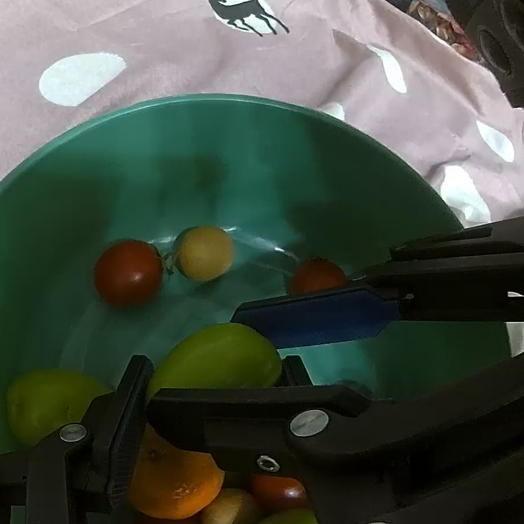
Given the yellow fruit located at (206, 248) and the small tan fruit located at (229, 517), the farther one from the lens is the yellow fruit.
Looking through the camera, the red tomato located at (128, 269) is about 0.15 m away.
The real-world width of the red tomato located at (128, 269) is close to 0.03 m.
distance from the yellow fruit located at (206, 248) to the red tomato located at (128, 269) is roughly 0.04 m
The width of the yellow fruit located at (206, 248) is 0.03 m.
